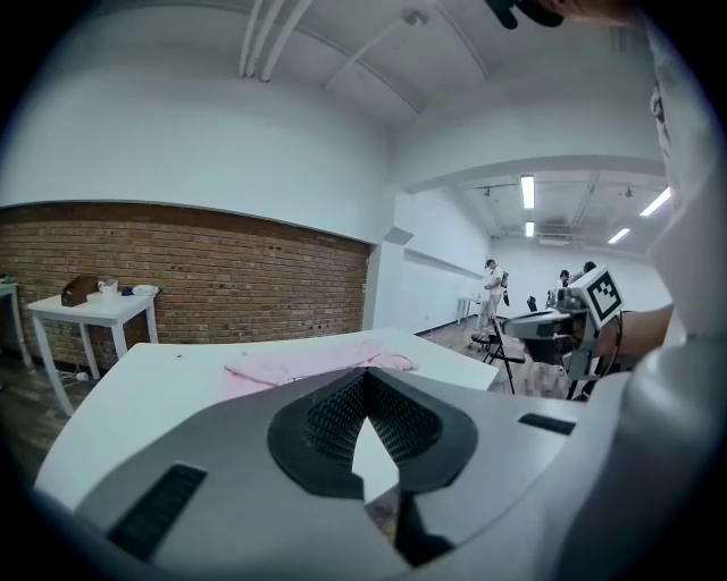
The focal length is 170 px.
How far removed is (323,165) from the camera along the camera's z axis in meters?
1.41

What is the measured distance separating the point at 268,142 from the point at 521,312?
7.11 meters

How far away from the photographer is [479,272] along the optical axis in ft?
15.81

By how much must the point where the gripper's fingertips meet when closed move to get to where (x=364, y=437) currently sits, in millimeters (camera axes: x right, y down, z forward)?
(-6, 225, 143)

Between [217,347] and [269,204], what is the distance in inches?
45.73

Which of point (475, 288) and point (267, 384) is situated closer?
point (267, 384)

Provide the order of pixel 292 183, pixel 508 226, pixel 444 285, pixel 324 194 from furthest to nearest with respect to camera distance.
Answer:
1. pixel 508 226
2. pixel 444 285
3. pixel 324 194
4. pixel 292 183

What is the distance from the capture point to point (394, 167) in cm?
189.8

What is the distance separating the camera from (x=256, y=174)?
3.546 feet

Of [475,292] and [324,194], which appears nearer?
[324,194]

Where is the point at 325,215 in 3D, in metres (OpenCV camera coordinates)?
(-0.351, -0.664, 1.519)

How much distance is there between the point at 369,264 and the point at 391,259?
27.2 centimetres

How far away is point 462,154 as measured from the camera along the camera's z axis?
1.25 meters

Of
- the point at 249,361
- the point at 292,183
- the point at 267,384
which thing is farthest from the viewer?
the point at 292,183

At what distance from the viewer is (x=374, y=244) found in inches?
78.93

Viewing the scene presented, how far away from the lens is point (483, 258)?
4948 mm

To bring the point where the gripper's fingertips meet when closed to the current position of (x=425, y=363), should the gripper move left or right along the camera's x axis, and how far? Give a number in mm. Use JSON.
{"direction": "right", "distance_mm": 224}

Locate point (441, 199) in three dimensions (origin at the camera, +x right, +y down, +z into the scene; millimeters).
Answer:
(1471, -1632, 2861)

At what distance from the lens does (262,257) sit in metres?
1.34

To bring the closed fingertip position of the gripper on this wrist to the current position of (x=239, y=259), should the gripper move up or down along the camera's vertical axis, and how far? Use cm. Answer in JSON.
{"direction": "up", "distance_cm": 27.0}

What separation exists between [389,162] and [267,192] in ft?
5.18

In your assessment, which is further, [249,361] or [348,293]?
[348,293]

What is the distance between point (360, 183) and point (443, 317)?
3272mm

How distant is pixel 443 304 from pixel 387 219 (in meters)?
2.58

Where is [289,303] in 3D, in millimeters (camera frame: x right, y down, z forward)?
(-697, 169, 1539)

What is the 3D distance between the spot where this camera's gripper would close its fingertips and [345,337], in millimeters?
678

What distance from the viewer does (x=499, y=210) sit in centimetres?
361.6
